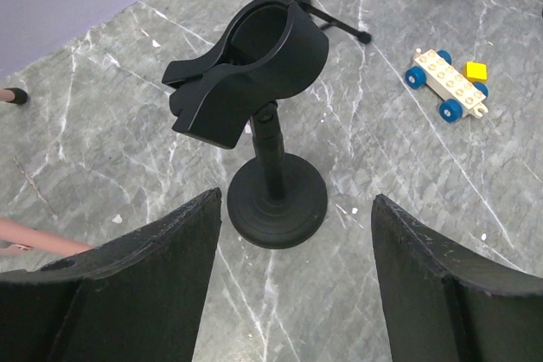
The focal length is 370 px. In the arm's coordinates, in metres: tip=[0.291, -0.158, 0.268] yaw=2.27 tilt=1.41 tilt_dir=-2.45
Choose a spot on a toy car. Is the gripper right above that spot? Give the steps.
Toy car: pixel (463, 93)
Where the gripper would land: (303, 302)
Gap right in the picture: about 0.192 m
Gap up in the picture: about 0.236 m
Picture right, in the arm's axes = (cos(yaw), sin(yaw)) = (cos(2.27), sin(2.27)) = (-0.644, 0.765)
Picture up, in the arm's axes = (-sin(yaw), cos(yaw)) = (-0.765, -0.644)
Move = gap right * picture right + gap up * picture up = 0.192 * (-0.644, 0.765) + 0.236 * (-0.765, -0.644) = (-0.304, -0.005) m
Target = tip + move = (0.291, -0.158) + (-0.304, -0.005) = (-0.013, -0.163) m
Distance to move = sqrt((-0.304)^2 + (-0.005)^2) = 0.304 m
Lined up (within 0.02 m)? 0.304 >= 0.02, so no
